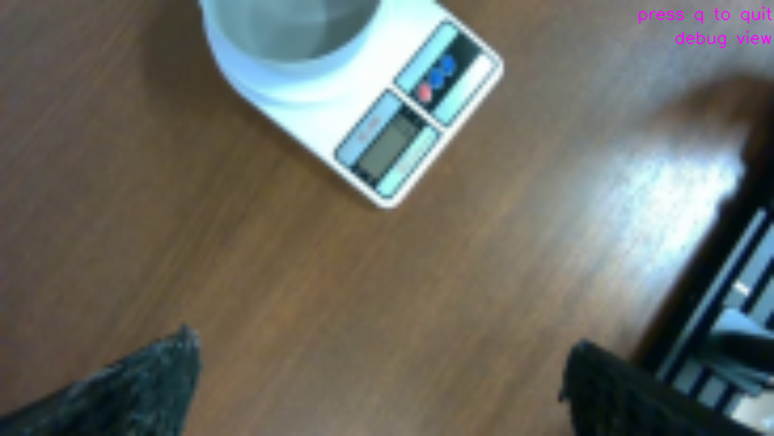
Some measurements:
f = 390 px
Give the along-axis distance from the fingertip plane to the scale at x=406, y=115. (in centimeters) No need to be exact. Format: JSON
{"value_cm": 24}

